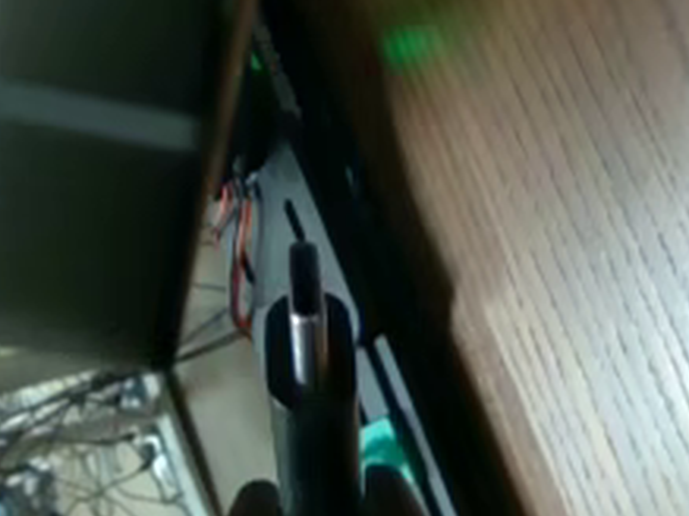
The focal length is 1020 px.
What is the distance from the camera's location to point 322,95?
0.346 metres

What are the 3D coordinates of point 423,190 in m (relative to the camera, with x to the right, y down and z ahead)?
(0.025, -0.022, 0.327)

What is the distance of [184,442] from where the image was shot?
9.270 ft

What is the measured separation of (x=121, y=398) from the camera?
9.405 feet

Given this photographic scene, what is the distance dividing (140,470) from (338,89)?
2683 millimetres

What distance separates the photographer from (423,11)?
308 mm

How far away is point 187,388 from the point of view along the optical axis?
2.717m

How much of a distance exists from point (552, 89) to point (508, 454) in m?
0.116

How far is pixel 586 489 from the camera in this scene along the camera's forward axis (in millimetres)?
297

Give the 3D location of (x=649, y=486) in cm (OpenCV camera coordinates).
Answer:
(8.0, 5.9, 27.7)

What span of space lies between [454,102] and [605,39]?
2.37 inches

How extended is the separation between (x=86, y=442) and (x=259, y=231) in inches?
104.47

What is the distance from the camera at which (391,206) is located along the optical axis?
343 millimetres

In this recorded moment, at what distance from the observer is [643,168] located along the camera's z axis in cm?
25.4

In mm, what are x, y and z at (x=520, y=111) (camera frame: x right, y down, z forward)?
(49, -41, 284)

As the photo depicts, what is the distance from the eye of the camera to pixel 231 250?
373 millimetres
